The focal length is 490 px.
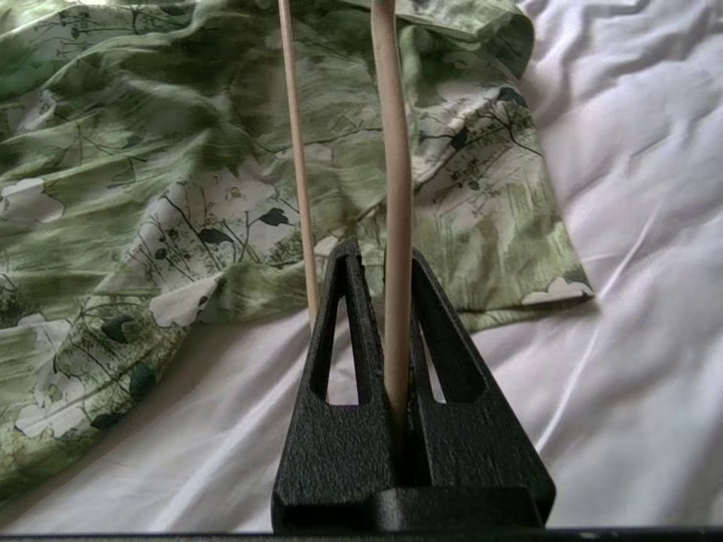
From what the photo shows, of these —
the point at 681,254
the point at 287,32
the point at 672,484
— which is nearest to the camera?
the point at 672,484

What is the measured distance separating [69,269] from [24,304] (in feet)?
0.117

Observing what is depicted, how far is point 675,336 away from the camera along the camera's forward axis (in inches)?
12.65

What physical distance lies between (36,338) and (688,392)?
1.362ft

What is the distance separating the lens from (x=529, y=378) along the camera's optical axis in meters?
0.307

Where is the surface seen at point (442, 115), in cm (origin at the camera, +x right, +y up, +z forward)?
(5.9, 11.4, 35.8)

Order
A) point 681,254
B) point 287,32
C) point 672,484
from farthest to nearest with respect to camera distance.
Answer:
1. point 287,32
2. point 681,254
3. point 672,484

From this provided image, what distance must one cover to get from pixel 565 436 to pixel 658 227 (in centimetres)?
17.2

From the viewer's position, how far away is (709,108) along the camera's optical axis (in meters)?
0.406

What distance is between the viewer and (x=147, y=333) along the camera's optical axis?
0.283m

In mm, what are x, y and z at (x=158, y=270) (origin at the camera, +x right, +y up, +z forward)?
(-137, 0, 320)

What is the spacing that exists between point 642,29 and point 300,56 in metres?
0.307

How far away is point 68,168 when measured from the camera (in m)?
0.356

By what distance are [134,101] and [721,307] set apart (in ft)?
1.479

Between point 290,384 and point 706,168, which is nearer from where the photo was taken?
point 290,384

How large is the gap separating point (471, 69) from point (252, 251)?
0.225 m

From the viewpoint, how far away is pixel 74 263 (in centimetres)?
32.4

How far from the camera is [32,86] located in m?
0.373

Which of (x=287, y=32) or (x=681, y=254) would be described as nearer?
(x=681, y=254)

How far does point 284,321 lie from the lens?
31.2 cm

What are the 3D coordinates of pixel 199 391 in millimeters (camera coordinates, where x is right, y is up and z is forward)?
(-101, -75, 294)

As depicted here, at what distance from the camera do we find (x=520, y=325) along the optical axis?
1.058 ft
